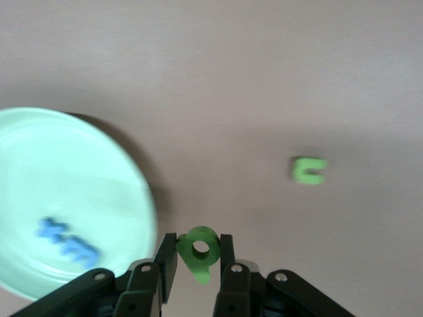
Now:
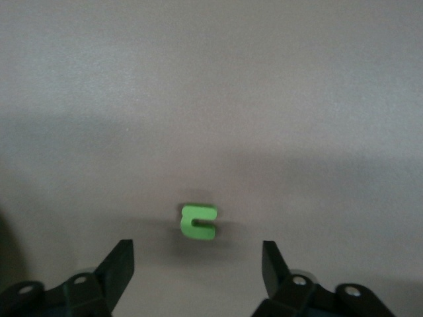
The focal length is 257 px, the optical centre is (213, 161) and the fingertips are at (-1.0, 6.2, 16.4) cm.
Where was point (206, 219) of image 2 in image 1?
[316, 168]
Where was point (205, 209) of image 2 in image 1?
[316, 160]
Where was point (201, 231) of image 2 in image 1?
[311, 177]
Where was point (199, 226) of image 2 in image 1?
[310, 174]
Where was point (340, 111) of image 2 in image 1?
out of view
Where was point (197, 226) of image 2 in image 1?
[308, 174]
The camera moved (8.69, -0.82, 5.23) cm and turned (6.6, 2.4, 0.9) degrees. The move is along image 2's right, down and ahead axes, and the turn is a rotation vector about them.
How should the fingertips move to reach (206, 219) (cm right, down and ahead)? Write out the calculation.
Same point in image 1: (316, 168)
Lens distortion: small
Corrected for the turn = (316, 168) rotated by (-6.6, -2.4, -0.9) degrees = (305, 196)
Parallax in x = 305 - 206 = 99 px
Pixels from centre = 305 - 213 = 92 px
Depth = (focal length · move right - pixels from centre · move ahead) / parallax = (257 · 8.69 - 92 · 5.23) / 99 = (2233.33 - 481.16) / 99 = 1752.17 / 99 = 17.7 cm
Right of the camera = (x - centre x) · depth / focal length = (206 - 213) · 17.7 / 257 = -0.5 cm
Down from the camera = (y - centre y) · depth / focal length = (219 - 161) · 17.7 / 257 = 4.0 cm
Offset = (right, down, depth) - fingertips = (-0.5, 4.0, 17.7) - (-1.0, 6.2, 16.4) = (0.5, -2.2, 1.3) cm
Would the fingertips close on that exact spot? no
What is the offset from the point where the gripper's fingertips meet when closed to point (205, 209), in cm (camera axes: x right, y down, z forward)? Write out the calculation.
Same point in image 1: (316, 160)
Lens distortion: small
Corrected for the turn = (316, 160) rotated by (-6.6, -2.4, -0.9) degrees = (304, 188)
Parallax in x = 304 - 205 = 99 px
Pixels from centre = 304 - 213 = 91 px
Depth = (focal length · move right - pixels from centre · move ahead) / parallax = (257 · 8.69 - 91 · 5.23) / 99 = (2233.33 - 475.93) / 99 = 1757.4 / 99 = 17.8 cm
Right of the camera = (x - centre x) · depth / focal length = (205 - 213) · 17.8 / 257 = -0.6 cm
Down from the camera = (y - centre y) · depth / focal length = (209 - 161) · 17.8 / 257 = 3.3 cm
Offset = (right, down, depth) - fingertips = (-0.6, 3.3, 17.8) - (-1.0, 6.2, 16.4) = (0.4, -2.9, 1.4) cm
Would the fingertips close on that exact spot? no
